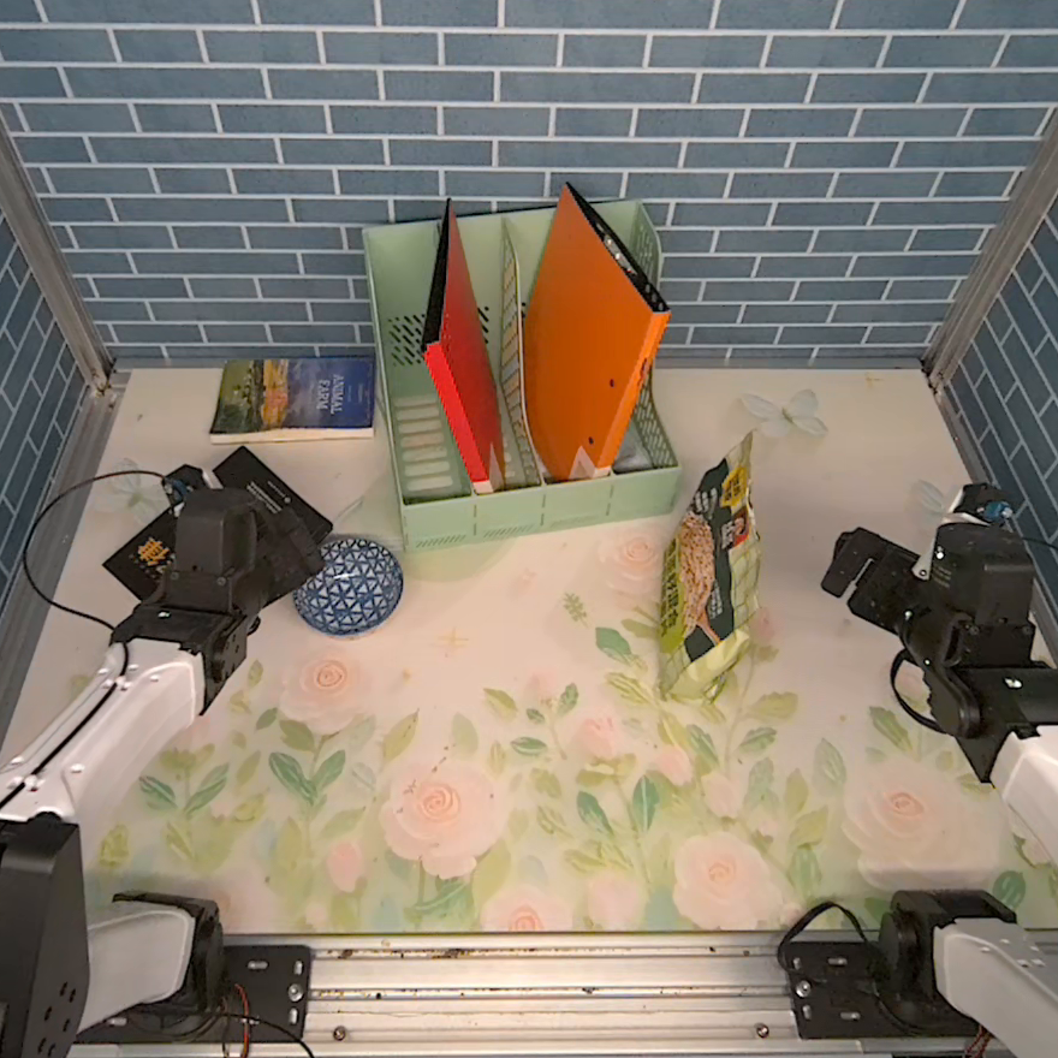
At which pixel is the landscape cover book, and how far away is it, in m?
(259, 399), 1.180 m
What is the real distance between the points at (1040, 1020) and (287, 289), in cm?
103.5
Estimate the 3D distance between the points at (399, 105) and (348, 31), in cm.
9.4
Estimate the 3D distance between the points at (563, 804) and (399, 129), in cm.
73.7
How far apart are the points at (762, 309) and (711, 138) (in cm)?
28.6
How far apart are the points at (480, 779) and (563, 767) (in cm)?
8.4
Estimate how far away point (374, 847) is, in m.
0.83
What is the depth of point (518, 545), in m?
1.04
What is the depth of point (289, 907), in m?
0.80
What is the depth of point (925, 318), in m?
1.22
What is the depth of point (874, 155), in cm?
102.1
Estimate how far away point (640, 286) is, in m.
0.87
